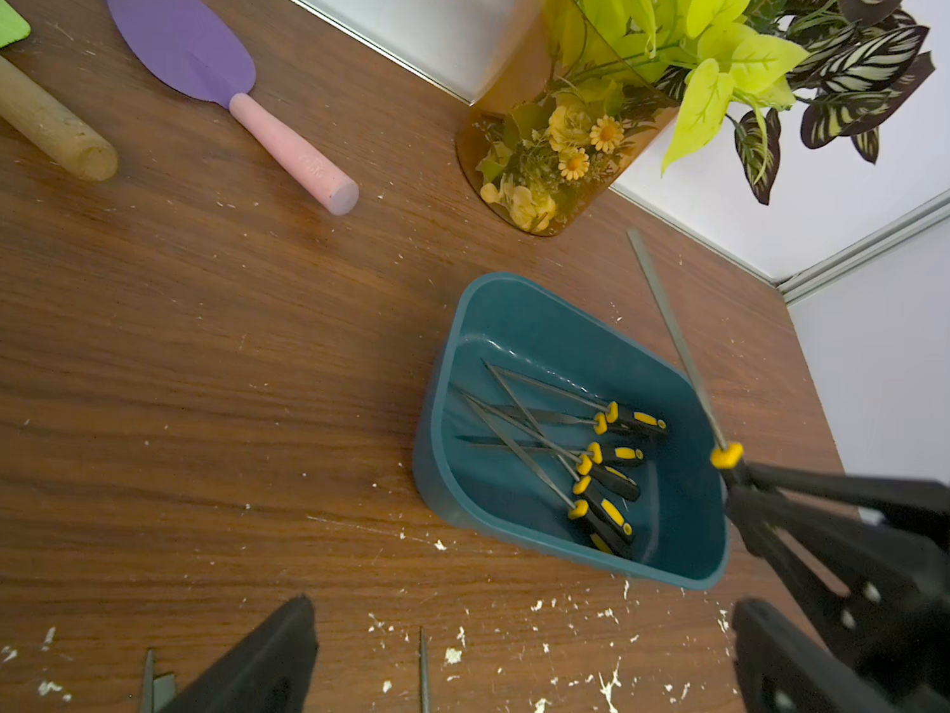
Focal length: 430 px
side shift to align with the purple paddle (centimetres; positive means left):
23.2
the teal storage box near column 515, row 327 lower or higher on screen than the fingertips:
higher
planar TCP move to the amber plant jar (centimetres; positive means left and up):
-3.8, 9.9
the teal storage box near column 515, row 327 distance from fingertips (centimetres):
25.0
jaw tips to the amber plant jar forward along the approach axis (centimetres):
32.3
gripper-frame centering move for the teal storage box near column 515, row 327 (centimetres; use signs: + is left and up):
0.2, -3.9
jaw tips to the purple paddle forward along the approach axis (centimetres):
29.6
